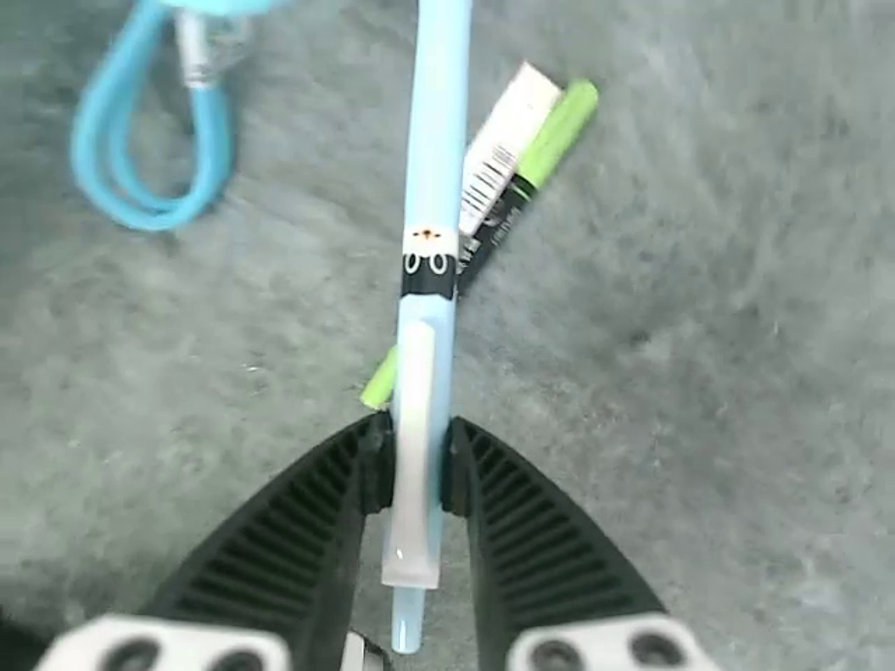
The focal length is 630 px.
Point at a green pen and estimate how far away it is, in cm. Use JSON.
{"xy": [558, 125], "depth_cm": 22.2}
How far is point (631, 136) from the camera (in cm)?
23.4
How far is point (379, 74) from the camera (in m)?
0.222
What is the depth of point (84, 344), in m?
0.227
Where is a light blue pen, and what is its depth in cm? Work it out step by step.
Position in the image: (437, 210)
Opposite edges: (398, 324), (454, 327)
Apparent span = √((454 − 398)² + (327 − 324)²) = 56 px
Physical span ≈ 1.2 cm
Depth = focal length × physical span / apparent span = 630 × 1.2 / 56 = 13.5 cm
